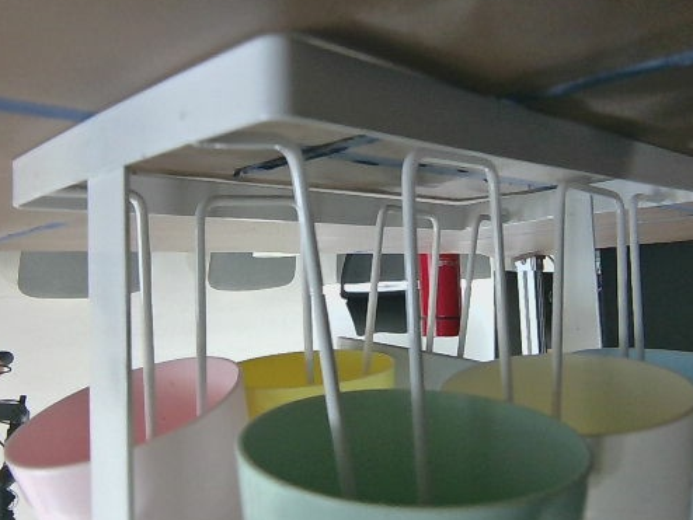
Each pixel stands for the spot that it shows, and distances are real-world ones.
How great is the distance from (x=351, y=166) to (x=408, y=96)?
103mm

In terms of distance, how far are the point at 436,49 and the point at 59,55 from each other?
0.223 ft

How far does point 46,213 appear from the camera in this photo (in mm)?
321

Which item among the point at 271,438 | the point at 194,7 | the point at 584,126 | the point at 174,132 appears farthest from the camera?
the point at 584,126

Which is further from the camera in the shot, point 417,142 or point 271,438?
point 271,438

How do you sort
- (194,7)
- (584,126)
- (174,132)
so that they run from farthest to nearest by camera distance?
(584,126) → (174,132) → (194,7)

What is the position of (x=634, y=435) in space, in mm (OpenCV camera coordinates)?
(73, 44, 164)

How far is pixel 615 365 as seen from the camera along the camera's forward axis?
22.5 centimetres

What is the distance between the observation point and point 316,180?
26.2 centimetres

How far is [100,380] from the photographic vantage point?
157mm

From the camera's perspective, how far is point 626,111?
16.9cm

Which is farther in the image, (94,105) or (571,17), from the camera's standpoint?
(94,105)

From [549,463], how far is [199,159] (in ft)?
0.45

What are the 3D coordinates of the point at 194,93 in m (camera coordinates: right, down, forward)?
(-0.029, -0.032, 0.123)

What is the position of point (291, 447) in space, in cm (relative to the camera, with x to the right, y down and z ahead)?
(-1.3, 4.6, 16.0)

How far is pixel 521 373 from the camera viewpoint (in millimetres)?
243

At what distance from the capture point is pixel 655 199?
27.5cm

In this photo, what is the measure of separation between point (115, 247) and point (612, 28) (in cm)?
11.4

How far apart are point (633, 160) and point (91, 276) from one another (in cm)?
16.3

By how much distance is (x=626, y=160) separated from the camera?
0.20 metres

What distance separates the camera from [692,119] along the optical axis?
181 mm

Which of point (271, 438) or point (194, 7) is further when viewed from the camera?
point (271, 438)

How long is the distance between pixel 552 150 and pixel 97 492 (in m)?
0.14
